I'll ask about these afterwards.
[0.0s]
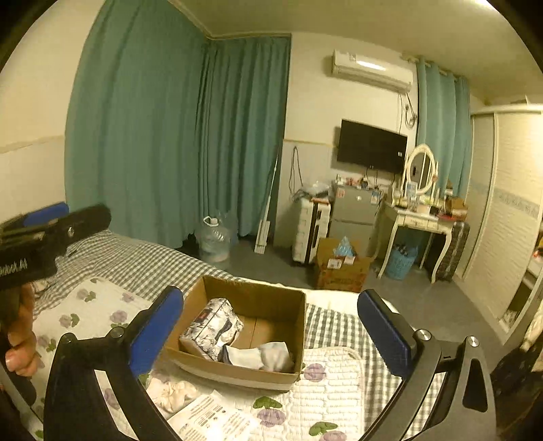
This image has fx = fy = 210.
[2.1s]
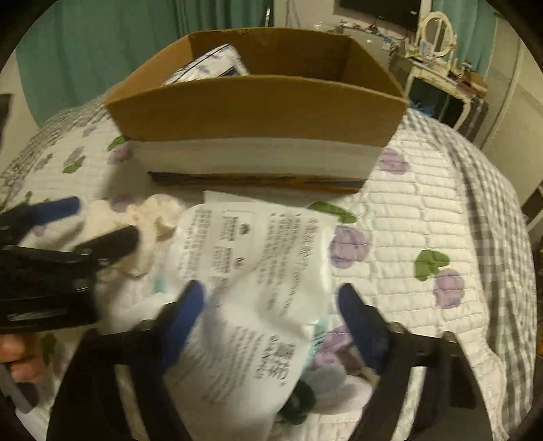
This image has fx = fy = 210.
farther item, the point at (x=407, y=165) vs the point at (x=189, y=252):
The point at (x=407, y=165)
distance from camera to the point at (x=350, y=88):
0.3 feet
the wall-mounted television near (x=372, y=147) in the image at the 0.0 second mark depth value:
5.8 feet
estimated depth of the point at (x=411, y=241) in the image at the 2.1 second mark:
0.5 feet
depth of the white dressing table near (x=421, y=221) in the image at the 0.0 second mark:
5.1 feet
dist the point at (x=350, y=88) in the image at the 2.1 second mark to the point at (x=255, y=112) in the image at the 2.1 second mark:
0.2 feet
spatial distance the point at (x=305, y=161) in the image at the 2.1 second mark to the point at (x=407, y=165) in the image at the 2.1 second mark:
0.5 feet
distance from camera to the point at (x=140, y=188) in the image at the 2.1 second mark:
0.6 feet
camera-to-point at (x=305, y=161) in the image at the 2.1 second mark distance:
0.5 feet
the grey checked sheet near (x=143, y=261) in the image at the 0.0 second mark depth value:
1.9 feet
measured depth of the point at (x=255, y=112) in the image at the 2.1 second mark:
0.4 feet
